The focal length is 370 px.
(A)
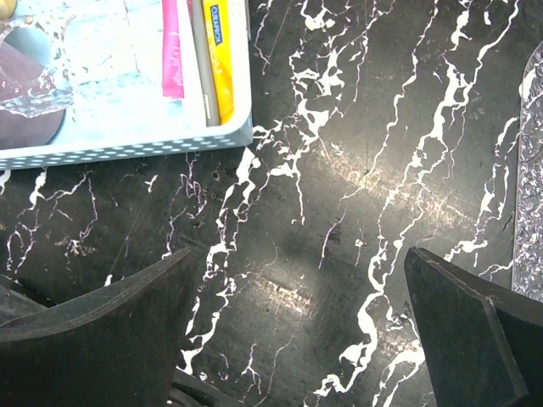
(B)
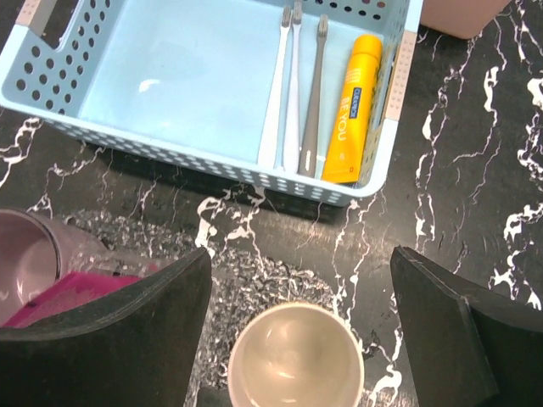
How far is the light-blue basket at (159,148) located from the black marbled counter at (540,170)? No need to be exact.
14 in.

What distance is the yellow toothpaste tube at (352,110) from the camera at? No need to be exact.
13 in.

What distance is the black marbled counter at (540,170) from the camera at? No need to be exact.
13 in.

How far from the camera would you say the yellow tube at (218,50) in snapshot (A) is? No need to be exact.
11 in.

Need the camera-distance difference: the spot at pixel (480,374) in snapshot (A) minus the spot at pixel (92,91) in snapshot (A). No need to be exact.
-9 in.

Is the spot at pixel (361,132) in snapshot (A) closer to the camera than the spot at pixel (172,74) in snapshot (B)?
Yes.

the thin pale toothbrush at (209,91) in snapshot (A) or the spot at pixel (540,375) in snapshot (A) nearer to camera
The spot at pixel (540,375) in snapshot (A).

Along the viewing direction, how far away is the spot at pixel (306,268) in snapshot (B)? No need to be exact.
13 in.

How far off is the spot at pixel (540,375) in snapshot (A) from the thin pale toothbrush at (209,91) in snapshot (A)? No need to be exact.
10 in.

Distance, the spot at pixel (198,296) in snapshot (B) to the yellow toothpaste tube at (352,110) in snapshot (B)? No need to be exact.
10 in.

